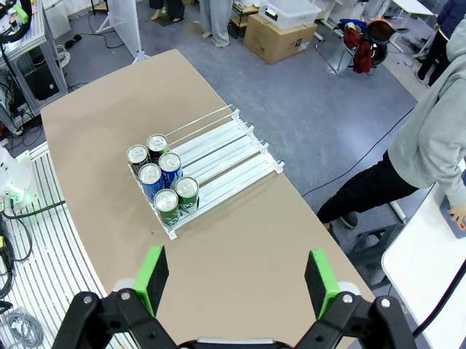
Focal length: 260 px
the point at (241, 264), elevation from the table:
0 mm
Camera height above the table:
667 mm
